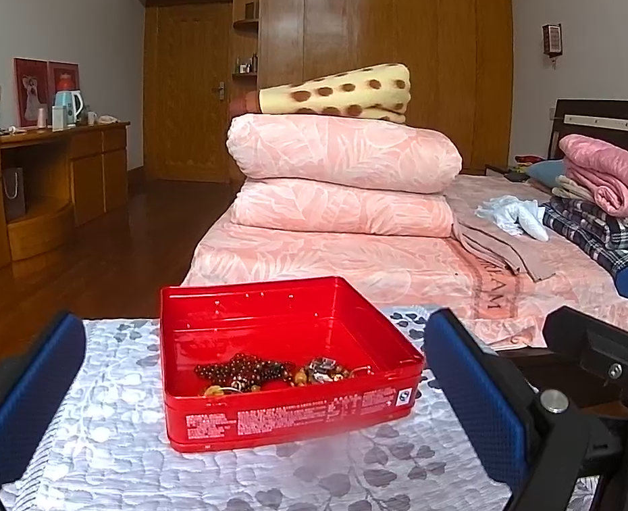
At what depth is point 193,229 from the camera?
101.19 inches

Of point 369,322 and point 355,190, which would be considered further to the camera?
point 355,190

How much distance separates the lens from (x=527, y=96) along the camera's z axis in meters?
3.045

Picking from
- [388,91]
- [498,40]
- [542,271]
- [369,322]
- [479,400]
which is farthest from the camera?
[498,40]

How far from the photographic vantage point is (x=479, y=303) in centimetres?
96.7

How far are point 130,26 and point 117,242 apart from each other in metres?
2.500

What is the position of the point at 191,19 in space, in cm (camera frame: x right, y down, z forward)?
(-119.6, -236.4, 357.8)

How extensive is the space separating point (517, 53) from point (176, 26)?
3.362m

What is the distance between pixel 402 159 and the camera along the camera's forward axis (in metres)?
1.073

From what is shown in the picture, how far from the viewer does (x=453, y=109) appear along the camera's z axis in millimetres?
3382

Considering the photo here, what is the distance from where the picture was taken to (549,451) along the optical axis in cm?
5.9

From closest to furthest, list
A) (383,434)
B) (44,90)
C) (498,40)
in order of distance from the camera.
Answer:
(383,434)
(44,90)
(498,40)

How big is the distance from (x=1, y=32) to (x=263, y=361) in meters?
2.528

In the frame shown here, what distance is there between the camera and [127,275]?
1797mm

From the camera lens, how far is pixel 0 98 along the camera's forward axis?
1789 mm

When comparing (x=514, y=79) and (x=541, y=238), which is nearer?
(x=541, y=238)

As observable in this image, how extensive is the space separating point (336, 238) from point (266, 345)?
62.4 centimetres

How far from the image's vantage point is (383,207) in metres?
1.124

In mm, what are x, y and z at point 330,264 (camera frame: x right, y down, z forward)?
(39, 22, 977)

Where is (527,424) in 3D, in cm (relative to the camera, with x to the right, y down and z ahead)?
(4.2, 3.3, 6.8)

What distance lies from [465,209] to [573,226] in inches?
15.44

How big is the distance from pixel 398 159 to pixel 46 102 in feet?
8.104

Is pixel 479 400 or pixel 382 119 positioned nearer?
pixel 479 400
